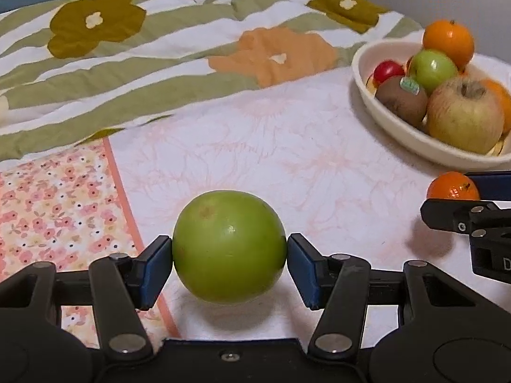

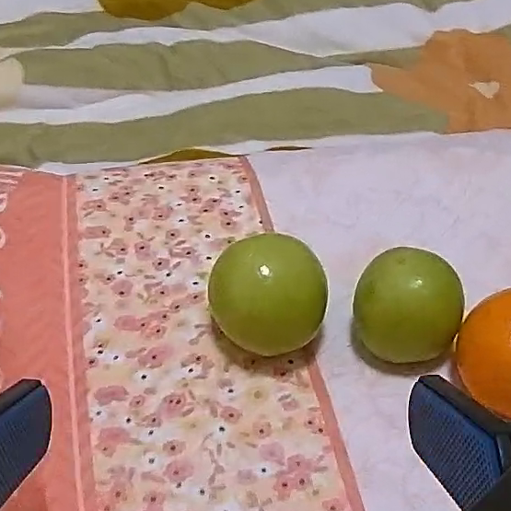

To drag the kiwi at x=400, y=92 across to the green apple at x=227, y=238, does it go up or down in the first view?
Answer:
Down.
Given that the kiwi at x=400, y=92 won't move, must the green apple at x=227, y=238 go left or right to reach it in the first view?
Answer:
Right.
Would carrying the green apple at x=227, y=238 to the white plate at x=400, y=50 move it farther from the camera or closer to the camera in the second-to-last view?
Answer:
Farther.
